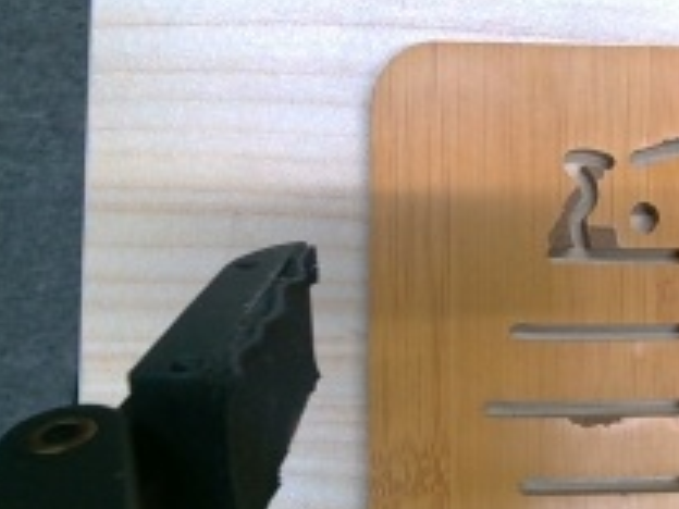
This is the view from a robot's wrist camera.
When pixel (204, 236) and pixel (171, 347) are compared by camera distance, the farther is pixel (204, 236).
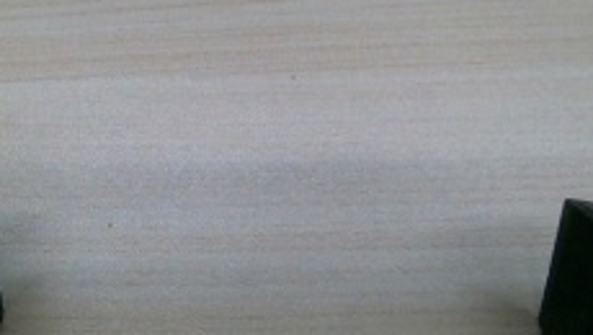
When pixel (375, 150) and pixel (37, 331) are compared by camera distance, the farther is pixel (375, 150).
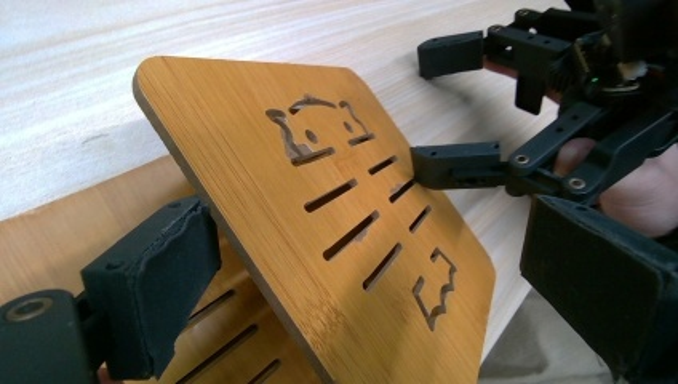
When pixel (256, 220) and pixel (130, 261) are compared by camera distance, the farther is pixel (256, 220).
